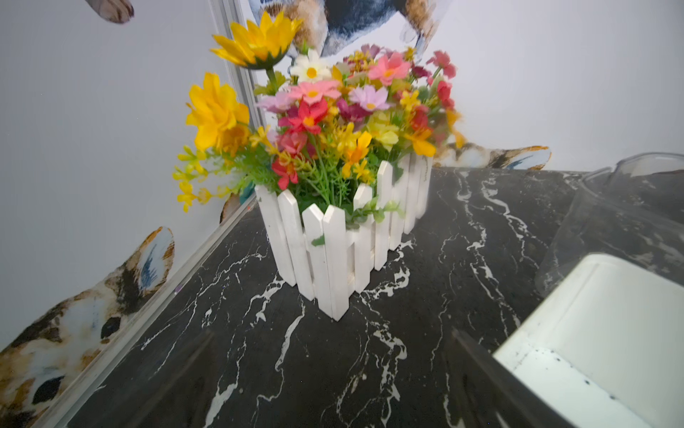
Prompt: How far ahead of the fingertips is the flower planter @ [333, 259], measured along the gripper's pointing direction? Answer in a sentence.
Response: Counting only the direction the gripper points, the flower planter @ [333, 259] is ahead of the jaw tips by 3.4in.

Prompt: Is my end effector aligned on the flower planter @ [333, 259] inside 0.6in? Answer yes or no.
Response: No.

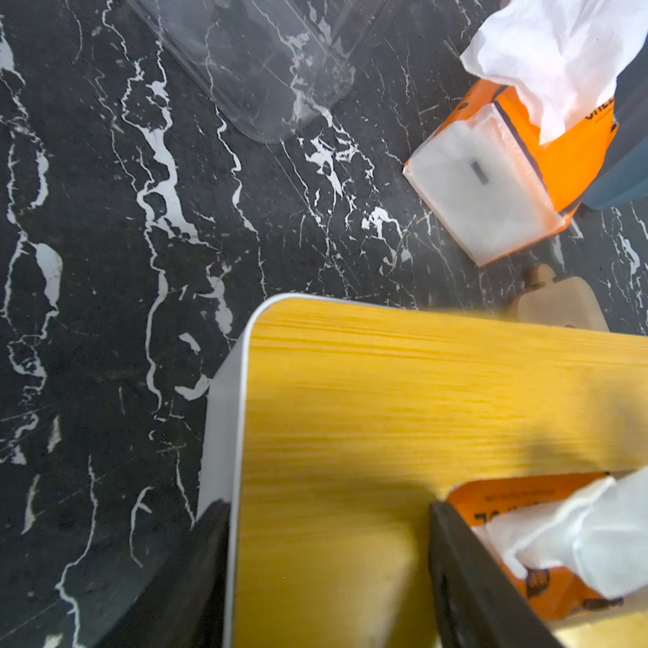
Prompt: How far ahead of the fingertips is the yellow wooden lid @ [445, 393], measured along the gripper's pointing direction? Answer in a sentence.
Response: Counting only the direction the gripper points, the yellow wooden lid @ [445, 393] is ahead of the jaw tips by 0.8in.

Prompt: Is my end effector aligned on the orange tissue paper pack @ [471, 500] inside 0.68in? Answer yes or no.
Response: No.

